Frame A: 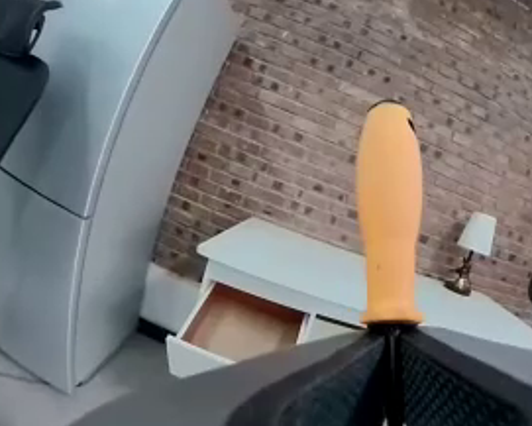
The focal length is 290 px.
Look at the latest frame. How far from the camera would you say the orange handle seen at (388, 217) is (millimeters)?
99 millimetres
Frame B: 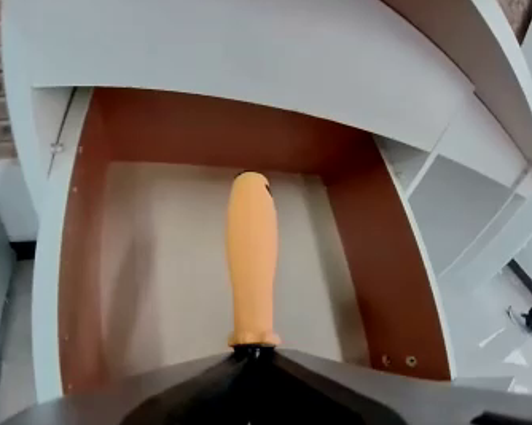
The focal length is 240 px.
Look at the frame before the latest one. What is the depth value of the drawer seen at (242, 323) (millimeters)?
956 millimetres
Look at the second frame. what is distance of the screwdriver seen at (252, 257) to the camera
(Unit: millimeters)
108 millimetres
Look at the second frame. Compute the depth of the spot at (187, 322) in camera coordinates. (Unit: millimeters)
195 millimetres
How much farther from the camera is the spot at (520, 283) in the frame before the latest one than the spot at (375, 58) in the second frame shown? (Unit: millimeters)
1087 millimetres
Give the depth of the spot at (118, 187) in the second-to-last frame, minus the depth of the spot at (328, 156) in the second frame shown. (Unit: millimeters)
679 millimetres
